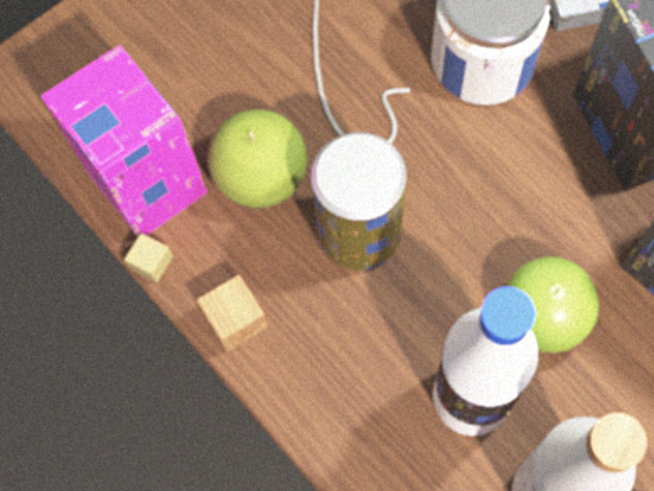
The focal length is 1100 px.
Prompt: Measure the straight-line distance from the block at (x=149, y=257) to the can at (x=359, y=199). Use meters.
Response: They're about 0.189 m apart.

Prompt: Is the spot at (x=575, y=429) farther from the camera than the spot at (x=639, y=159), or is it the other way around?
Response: It's the spot at (x=639, y=159).

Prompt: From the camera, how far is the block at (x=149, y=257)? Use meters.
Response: It's about 0.855 m away.

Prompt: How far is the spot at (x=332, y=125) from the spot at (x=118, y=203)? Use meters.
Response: I'd say 0.196 m.

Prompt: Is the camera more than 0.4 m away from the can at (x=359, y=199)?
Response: Yep.

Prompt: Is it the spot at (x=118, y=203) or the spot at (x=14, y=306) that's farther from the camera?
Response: It's the spot at (x=14, y=306).

